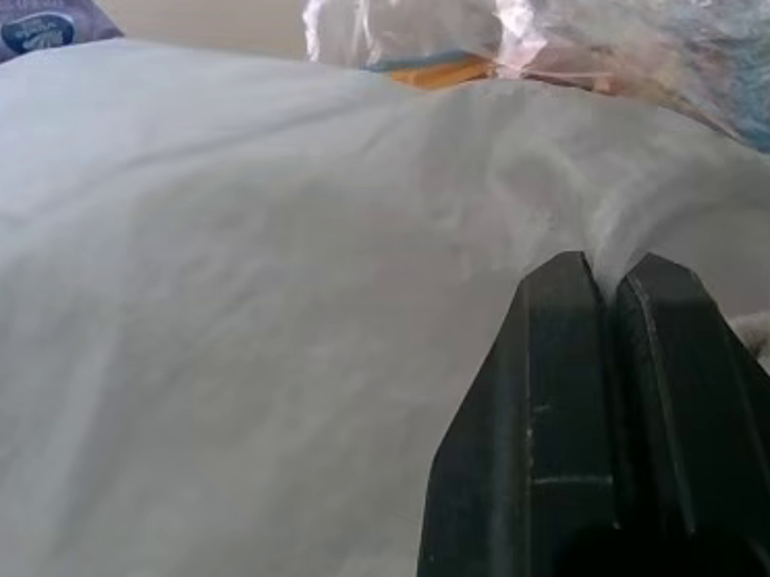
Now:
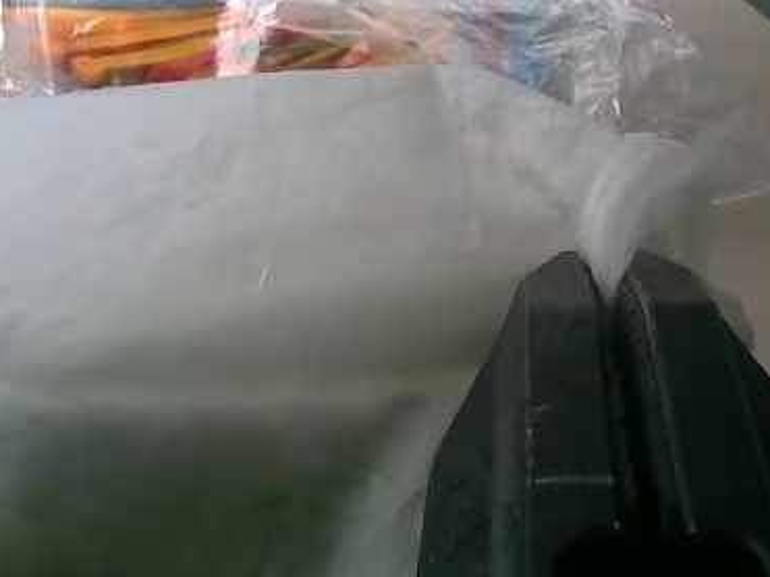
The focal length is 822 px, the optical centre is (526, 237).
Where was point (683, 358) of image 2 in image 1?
on the gripper
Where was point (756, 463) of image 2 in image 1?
on the gripper
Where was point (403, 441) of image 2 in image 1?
out of view
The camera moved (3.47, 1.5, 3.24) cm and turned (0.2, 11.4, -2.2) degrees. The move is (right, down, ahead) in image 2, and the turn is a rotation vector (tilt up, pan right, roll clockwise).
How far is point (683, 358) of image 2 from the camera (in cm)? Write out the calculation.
Match in image 1: it moves with the camera, so can't triangulate
Estimated depth ≈ 7.1 cm
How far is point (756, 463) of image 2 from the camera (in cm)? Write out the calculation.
Match in image 1: it moves with the camera, so can't triangulate
Estimated depth ≈ 6.3 cm
